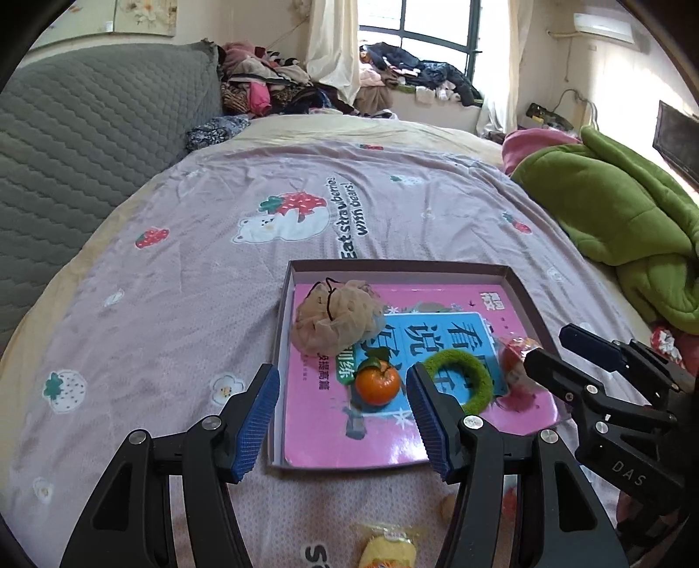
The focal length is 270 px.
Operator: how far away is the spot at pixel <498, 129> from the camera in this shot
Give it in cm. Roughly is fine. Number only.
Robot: 197
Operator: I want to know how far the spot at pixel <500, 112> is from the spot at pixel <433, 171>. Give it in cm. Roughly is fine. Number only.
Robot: 233
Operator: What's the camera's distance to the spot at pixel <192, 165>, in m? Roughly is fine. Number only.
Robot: 0.61
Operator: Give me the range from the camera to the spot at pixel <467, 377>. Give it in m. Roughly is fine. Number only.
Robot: 0.25
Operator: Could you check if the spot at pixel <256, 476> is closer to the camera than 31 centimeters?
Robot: yep
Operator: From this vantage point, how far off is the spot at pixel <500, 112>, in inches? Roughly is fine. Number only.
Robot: 72
